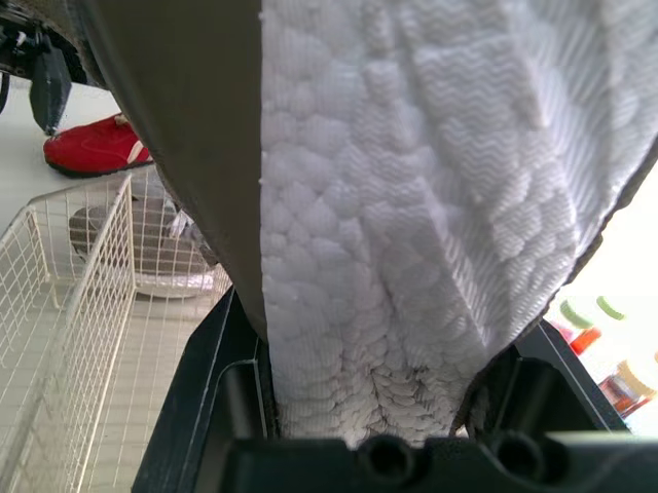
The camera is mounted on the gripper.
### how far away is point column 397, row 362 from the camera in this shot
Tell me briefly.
65 mm from the camera.

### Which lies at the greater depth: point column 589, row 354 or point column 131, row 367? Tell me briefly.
point column 589, row 354

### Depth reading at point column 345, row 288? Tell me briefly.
I'd say 58 mm.

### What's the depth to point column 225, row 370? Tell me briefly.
It's 62 mm away.

